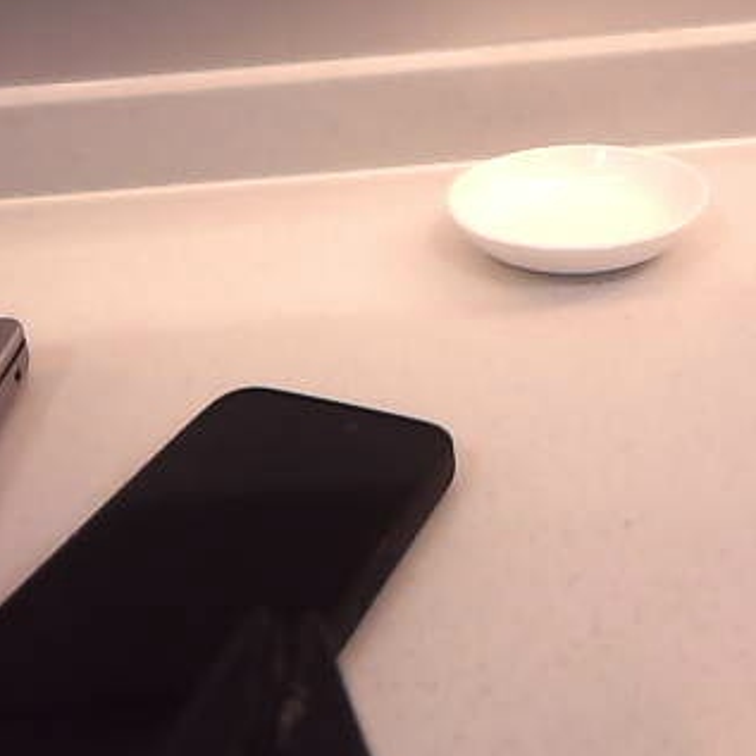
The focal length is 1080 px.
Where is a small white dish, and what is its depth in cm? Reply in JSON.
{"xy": [571, 208], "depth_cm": 45.4}
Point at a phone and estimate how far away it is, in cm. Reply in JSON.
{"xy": [284, 504], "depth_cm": 28.7}
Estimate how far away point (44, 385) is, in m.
0.375
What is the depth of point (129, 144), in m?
0.525
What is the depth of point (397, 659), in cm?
25.0
